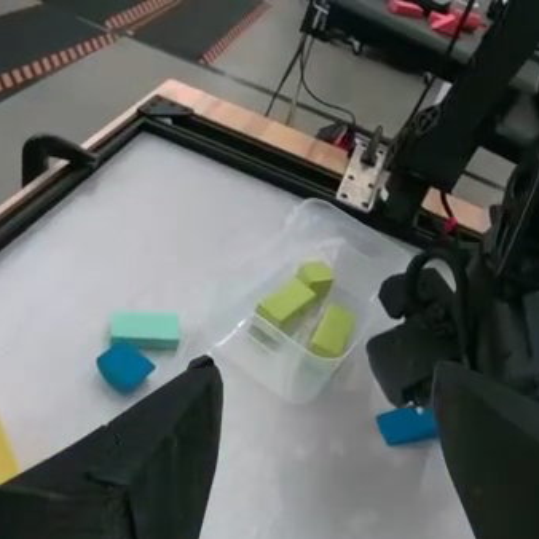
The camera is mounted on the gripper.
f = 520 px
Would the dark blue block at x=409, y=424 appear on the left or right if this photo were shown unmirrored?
right

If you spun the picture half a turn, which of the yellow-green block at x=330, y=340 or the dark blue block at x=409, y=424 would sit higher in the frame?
the dark blue block

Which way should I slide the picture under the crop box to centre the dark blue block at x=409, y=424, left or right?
left

